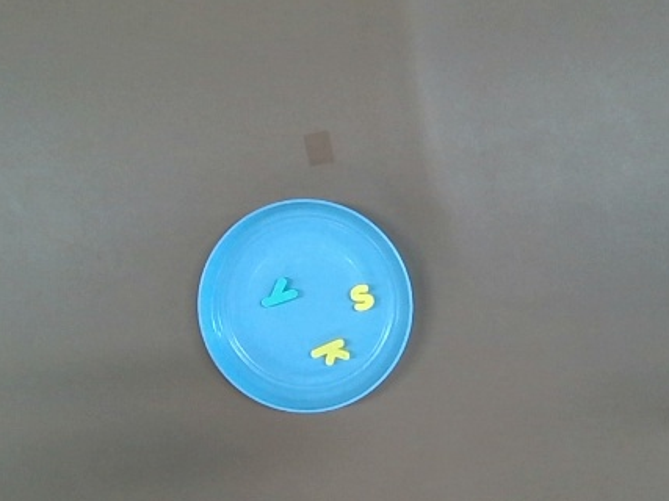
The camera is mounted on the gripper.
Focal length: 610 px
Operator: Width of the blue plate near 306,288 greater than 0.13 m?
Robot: Yes
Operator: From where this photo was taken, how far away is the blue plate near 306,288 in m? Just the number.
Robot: 0.576
